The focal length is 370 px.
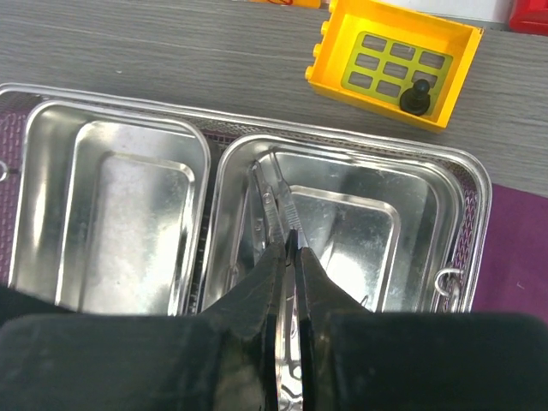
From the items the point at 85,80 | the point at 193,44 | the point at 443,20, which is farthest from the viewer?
the point at 85,80

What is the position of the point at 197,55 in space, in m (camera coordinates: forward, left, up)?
(0.310, 0.062, 0.124)

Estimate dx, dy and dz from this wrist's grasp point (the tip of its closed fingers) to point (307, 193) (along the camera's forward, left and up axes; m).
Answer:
(0.134, -0.020, 0.029)

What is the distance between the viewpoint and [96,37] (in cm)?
33.5

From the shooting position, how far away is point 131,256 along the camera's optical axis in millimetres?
328

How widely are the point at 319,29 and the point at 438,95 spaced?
0.336ft

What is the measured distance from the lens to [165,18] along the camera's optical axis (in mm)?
316

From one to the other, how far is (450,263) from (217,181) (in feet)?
0.513

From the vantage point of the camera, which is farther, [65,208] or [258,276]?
[65,208]

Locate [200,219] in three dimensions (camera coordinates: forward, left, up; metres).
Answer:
(0.257, 0.049, -0.010)

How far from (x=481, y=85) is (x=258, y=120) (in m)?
0.162

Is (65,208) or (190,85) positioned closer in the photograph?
(190,85)

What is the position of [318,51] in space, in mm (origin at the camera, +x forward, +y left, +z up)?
(252, -30, 105)

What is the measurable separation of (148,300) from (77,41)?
239 millimetres

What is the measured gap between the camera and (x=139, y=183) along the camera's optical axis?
0.322 m

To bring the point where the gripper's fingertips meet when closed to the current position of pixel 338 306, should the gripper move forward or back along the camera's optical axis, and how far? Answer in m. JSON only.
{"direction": "back", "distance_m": 0.065}

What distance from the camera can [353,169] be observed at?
27.3cm

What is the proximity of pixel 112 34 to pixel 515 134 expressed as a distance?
1.097 ft

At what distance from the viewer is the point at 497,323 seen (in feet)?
0.106

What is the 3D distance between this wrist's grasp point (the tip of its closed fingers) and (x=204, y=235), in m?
0.124

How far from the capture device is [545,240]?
0.243 meters

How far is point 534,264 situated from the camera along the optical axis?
0.245 metres

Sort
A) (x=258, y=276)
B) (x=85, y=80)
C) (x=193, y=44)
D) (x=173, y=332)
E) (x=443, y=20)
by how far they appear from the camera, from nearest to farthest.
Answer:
(x=173, y=332), (x=258, y=276), (x=443, y=20), (x=193, y=44), (x=85, y=80)

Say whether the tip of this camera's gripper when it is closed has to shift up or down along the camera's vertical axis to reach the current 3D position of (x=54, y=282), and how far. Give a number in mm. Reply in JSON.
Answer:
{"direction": "down", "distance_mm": 50}

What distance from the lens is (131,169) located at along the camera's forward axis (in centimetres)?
32.3

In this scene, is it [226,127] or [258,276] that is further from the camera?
[226,127]

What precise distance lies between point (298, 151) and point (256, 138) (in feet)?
0.146
